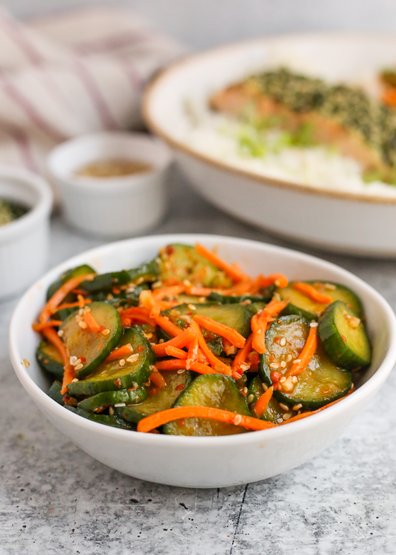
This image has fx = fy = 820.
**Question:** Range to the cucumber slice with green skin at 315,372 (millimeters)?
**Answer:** 310

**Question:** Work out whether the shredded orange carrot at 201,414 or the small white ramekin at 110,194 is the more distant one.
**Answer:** small white ramekin

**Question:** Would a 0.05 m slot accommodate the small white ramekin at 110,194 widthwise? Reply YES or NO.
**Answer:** NO.

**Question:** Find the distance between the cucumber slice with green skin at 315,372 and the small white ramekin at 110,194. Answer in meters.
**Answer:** 0.197

